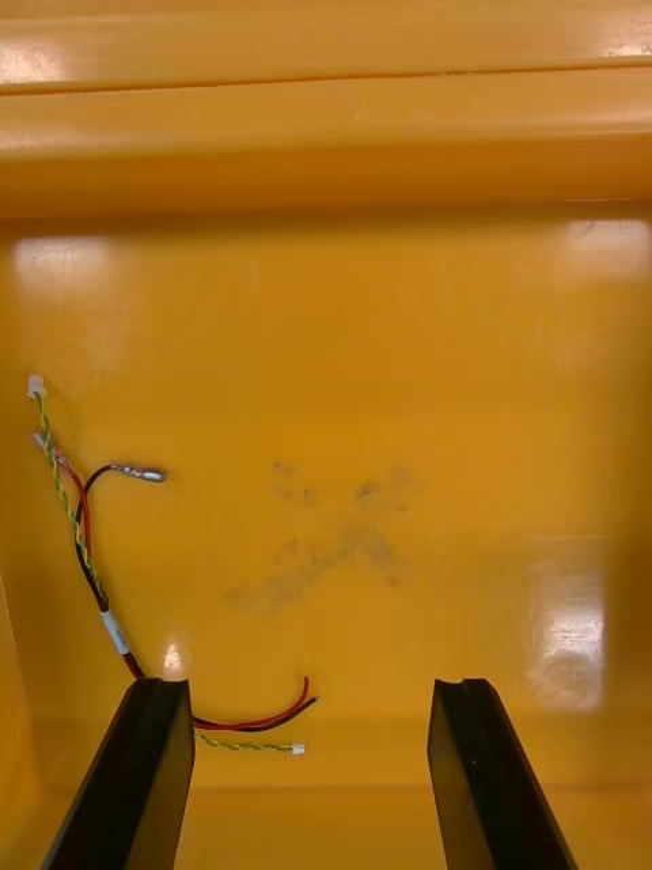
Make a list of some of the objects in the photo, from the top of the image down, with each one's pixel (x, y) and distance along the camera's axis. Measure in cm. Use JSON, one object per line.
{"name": "yellow plastic bin", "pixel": [370, 284], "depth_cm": 20.0}
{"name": "wire harness", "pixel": [80, 521], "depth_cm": 22.6}

